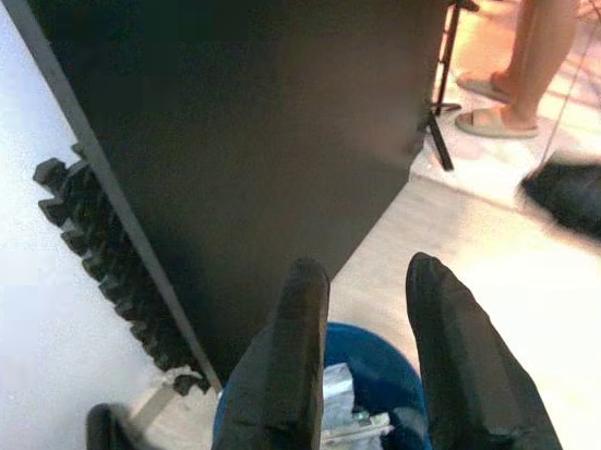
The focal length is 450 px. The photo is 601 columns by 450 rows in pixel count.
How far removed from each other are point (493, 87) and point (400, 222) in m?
0.742

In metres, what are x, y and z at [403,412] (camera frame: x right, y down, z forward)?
(0.154, 0.281, 0.653)

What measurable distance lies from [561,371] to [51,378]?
0.905 m

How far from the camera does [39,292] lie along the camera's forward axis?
21.43 inches

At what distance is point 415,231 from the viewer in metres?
1.132

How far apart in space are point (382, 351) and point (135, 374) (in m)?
0.423

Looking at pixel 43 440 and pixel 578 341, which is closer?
pixel 43 440

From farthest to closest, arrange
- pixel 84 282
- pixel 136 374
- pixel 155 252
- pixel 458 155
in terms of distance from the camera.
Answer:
pixel 458 155
pixel 136 374
pixel 84 282
pixel 155 252

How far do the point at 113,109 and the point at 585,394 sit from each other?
0.944 metres

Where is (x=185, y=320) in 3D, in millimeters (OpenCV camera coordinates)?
(-152, 128, 598)

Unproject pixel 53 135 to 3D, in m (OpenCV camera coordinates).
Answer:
(-0.263, -0.096, 0.487)

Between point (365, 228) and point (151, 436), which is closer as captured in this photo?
point (151, 436)

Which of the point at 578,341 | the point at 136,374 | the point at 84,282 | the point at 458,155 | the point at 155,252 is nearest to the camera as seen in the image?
the point at 155,252

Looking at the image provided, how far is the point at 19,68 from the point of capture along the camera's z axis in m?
0.432

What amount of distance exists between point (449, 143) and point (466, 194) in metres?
0.233

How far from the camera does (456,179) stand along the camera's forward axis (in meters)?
1.266

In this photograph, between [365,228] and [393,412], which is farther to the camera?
[365,228]

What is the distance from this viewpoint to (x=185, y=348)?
0.787m

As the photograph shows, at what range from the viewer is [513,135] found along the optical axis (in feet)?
4.516

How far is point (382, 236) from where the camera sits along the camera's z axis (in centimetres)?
112.2

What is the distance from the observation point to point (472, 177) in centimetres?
126.9

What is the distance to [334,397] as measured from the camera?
711mm

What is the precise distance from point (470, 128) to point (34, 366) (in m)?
1.300
